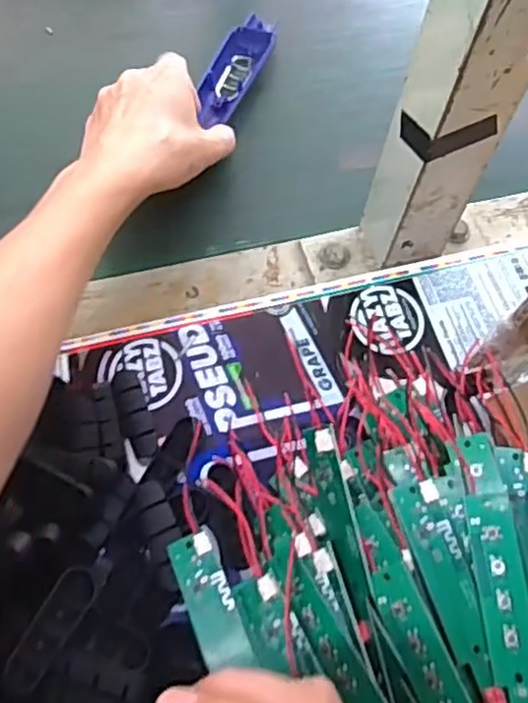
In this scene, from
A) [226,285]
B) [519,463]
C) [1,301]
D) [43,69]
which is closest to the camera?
[1,301]

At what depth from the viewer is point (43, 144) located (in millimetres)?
470

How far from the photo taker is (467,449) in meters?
0.34

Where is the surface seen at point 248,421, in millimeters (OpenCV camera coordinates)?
(-9, 33, 387)

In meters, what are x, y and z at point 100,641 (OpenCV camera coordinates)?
(-0.071, 0.119, 0.330)

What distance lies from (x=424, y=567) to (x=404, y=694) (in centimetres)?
4.7

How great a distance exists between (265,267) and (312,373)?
0.08m

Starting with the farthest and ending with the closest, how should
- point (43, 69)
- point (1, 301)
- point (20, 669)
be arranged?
point (43, 69), point (20, 669), point (1, 301)

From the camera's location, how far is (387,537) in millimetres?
335

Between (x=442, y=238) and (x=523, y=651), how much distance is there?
20.9 centimetres

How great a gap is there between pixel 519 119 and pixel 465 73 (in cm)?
34.0

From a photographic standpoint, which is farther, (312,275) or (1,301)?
(312,275)

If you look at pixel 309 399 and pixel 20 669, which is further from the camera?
pixel 309 399

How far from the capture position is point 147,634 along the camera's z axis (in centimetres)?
33.8

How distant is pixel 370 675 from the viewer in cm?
32.0

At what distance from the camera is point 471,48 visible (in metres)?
0.26

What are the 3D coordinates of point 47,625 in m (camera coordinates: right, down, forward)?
(-0.090, 0.107, 0.312)

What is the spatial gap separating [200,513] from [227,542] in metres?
0.02

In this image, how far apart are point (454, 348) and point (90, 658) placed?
0.794 ft

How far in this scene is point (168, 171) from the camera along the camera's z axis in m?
0.38

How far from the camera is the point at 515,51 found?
10.62 inches

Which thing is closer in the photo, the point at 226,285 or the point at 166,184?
the point at 166,184

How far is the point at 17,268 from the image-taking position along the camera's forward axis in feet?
0.94
